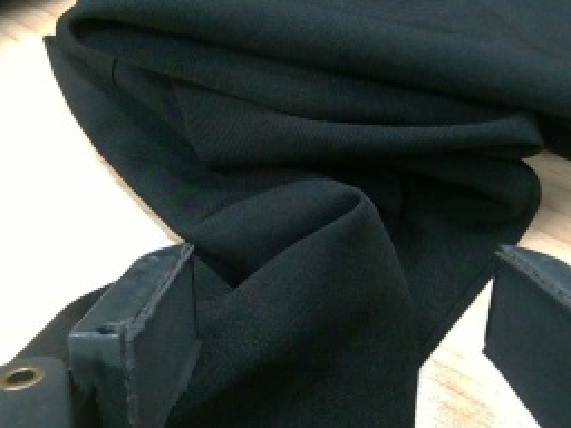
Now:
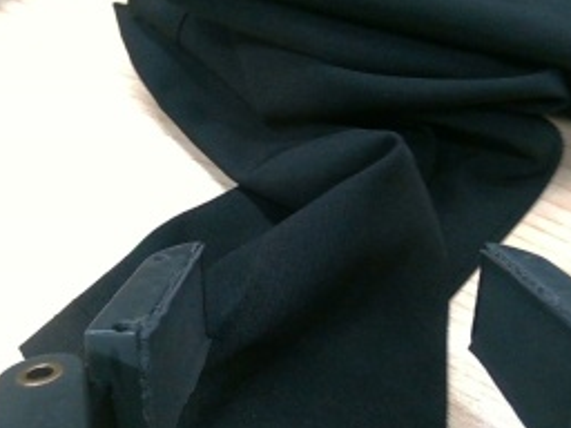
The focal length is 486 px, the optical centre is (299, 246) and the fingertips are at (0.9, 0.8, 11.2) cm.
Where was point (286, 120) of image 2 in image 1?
[235, 166]
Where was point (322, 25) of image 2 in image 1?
[266, 67]
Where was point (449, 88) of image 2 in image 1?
[412, 133]
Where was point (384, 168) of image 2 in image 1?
[346, 224]
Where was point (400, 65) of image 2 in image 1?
[356, 109]
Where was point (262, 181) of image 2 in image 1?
[211, 236]
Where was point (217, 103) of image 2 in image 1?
[160, 147]
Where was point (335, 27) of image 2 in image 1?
[281, 69]
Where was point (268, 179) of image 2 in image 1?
[219, 233]
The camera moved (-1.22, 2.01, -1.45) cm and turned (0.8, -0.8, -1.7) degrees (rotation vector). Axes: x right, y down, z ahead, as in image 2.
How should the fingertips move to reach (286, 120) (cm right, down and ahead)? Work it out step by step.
Same point in image 1: (235, 166)
Lens distortion: small
Corrected for the turn = (235, 166) rotated by (-0.8, 0.8, 1.7) degrees = (244, 171)
Disparity in y = 171 - 120 = 51 px
Pixels from centre = 171 - 246 = -75 px
Depth = (focal length * move down - pixels from centre * move ahead) / disparity = (486 * 2.01 - (-75) * (-1.45)) / 51 = (976.86 - 108.75) / 51 = 868.11 / 51 = 17.0 cm
Right of the camera = (x - centre x) * depth / focal length = (286 - 299) * 17.0 / 486 = -0.5 cm
Down from the camera = (y - centre y) * depth / focal length = (120 - 246) * 17.0 / 486 = -4.4 cm
From the fingertips = (right, down, depth) - fingertips = (-0.5, -4.4, 17.0) - (0.9, 0.8, 11.2) = (-1.4, -5.2, 5.8) cm
Between the fingers? no
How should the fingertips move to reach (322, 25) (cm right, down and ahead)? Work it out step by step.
Same point in image 1: (266, 67)
Lens distortion: small
Corrected for the turn = (266, 67) rotated by (-0.8, 0.8, 1.7) degrees = (278, 74)
Disparity in y = 74 - 25 = 49 px
Pixels from centre = 74 - 246 = -172 px
Depth = (focal length * move down - pixels from centre * move ahead) / disparity = (486 * 2.01 - (-172) * (-1.45)) / 49 = (976.86 - 249.4) / 49 = 727.46 / 49 = 14.8 cm
Right of the camera = (x - centre x) * depth / focal length = (322 - 299) * 14.8 / 486 = 0.7 cm
Down from the camera = (y - centre y) * depth / focal length = (25 - 246) * 14.8 / 486 = -6.7 cm
From the fingertips = (right, down, depth) - fingertips = (0.7, -6.7, 14.8) - (0.9, 0.8, 11.2) = (-0.2, -7.5, 3.6) cm
Between the fingers? no
